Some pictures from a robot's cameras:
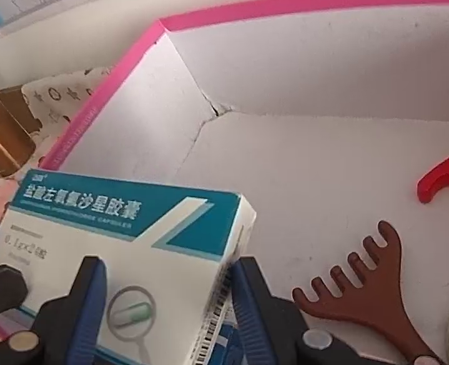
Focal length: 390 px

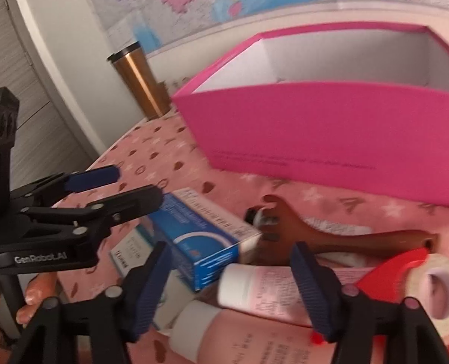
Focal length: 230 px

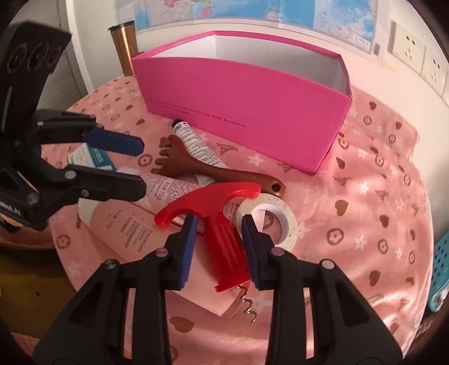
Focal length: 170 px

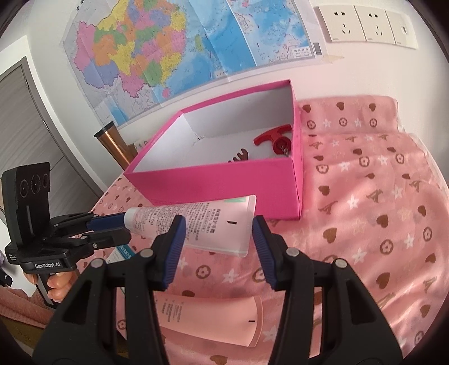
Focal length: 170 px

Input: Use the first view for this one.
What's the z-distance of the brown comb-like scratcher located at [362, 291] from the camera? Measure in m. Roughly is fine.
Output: 0.19
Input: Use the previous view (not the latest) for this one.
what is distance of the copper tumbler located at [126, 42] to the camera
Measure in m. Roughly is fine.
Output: 0.35
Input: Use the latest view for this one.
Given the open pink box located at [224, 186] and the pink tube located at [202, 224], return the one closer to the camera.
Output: pink tube
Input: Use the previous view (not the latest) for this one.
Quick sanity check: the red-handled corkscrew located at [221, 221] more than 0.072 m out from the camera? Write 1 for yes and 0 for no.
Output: 1
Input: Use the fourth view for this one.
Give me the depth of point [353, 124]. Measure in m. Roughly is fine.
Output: 0.28
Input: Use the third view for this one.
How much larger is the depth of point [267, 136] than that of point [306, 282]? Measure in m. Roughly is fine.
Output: 0.12
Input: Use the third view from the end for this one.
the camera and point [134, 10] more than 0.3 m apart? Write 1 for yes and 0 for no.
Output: 1
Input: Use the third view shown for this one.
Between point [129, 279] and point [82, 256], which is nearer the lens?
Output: point [129, 279]
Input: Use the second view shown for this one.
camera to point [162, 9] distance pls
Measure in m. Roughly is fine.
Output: 0.43
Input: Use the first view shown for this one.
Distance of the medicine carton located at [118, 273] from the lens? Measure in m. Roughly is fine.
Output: 0.12
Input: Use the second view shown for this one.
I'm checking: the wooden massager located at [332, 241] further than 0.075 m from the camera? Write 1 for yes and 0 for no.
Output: 1
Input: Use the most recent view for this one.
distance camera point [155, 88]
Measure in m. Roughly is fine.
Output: 0.45
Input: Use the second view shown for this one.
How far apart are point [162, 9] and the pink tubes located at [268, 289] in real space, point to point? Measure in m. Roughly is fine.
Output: 0.60
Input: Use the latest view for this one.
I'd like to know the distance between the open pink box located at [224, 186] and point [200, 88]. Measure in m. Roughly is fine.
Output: 0.32
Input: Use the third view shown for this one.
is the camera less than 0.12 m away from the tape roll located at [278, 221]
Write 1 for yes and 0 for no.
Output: 0
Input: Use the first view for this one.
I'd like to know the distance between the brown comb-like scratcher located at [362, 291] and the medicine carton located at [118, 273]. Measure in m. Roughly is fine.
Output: 0.13
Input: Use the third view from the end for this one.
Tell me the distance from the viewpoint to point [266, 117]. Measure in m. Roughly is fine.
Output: 0.18
